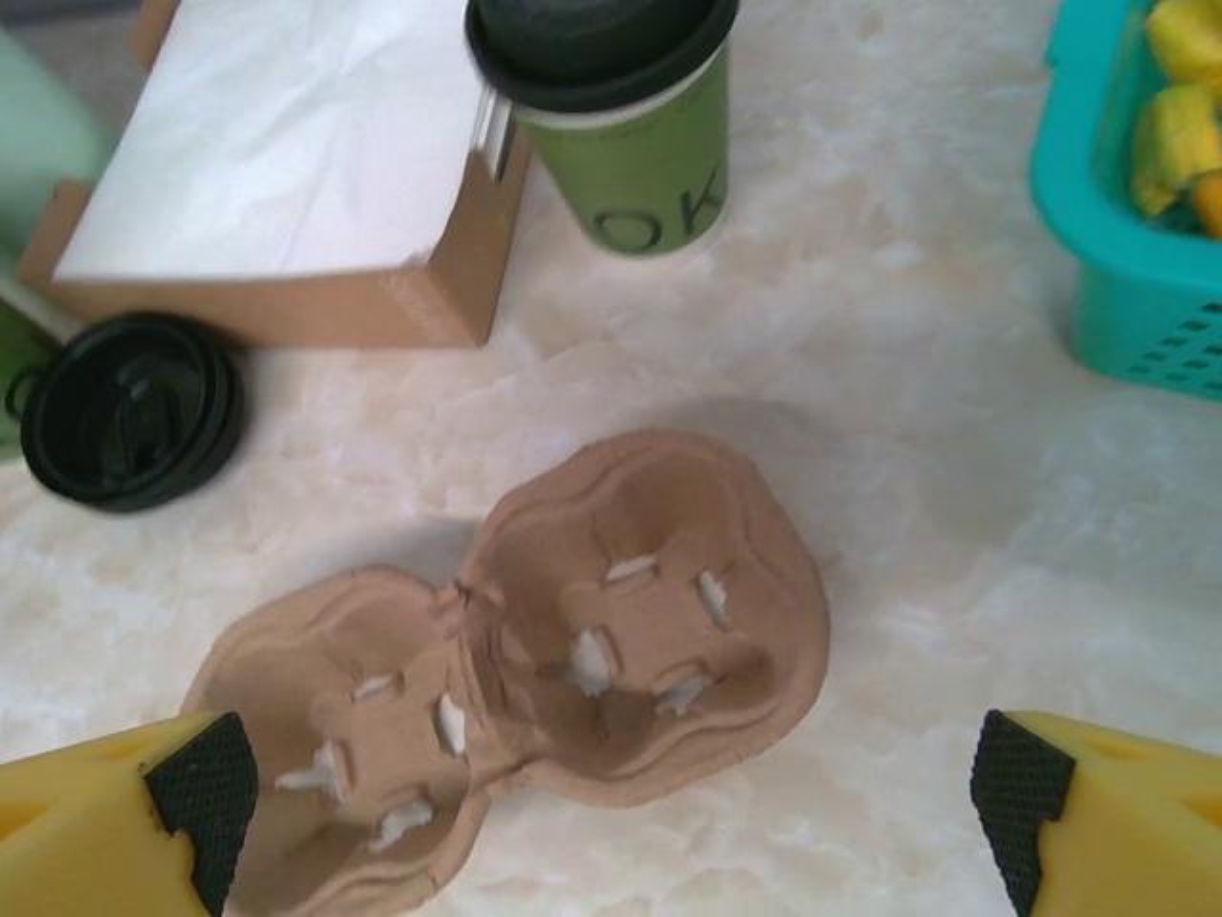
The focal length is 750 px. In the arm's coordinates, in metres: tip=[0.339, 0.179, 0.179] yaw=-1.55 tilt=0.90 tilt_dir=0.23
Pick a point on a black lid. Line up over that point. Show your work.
Black lid: pixel (554, 56)
Spot straight below the gripper: (740, 781)
Offset right in the picture ≈ -0.028 m
Offset up in the picture ≈ 0.192 m
Picture right, in the arm's axes = (cos(yaw), sin(yaw)) = (cos(-1.55), sin(-1.55)) = (0.021, -1.000)
Picture up, in the arm's axes = (-sin(yaw), cos(yaw)) = (1.000, 0.021)
Move = offset right * picture right + offset up * picture up = -0.028 * (0.021, -1.000) + 0.192 * (1.000, 0.021) = (0.191, 0.032) m
New position = tip + move = (0.339, 0.179) + (0.191, 0.032) = (0.530, 0.211) m
Distance to move = sqrt(0.191^2 + 0.032^2) = 0.194 m
Lined up to begin with (within 0.02 m)? 0.194 >= 0.02, so no
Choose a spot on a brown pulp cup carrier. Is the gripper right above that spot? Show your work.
Brown pulp cup carrier: pixel (625, 640)
Spot straight below the gripper: (740, 781)
Offset right in the picture ≈ -0.037 m
Offset up in the picture ≈ 0.047 m
Picture right, in the arm's axes = (cos(yaw), sin(yaw)) = (cos(-1.55), sin(-1.55)) = (0.021, -1.000)
Picture up, in the arm's axes = (-sin(yaw), cos(yaw)) = (1.000, 0.021)
Move = offset right * picture right + offset up * picture up = -0.037 * (0.021, -1.000) + 0.047 * (1.000, 0.021) = (0.046, 0.038) m
New position = tip + move = (0.339, 0.179) + (0.046, 0.038) = (0.385, 0.217) m
Distance to move = sqrt(0.046^2 + 0.038^2) = 0.060 m
Lined up (within 0.02 m)? 0.060 >= 0.02, so no
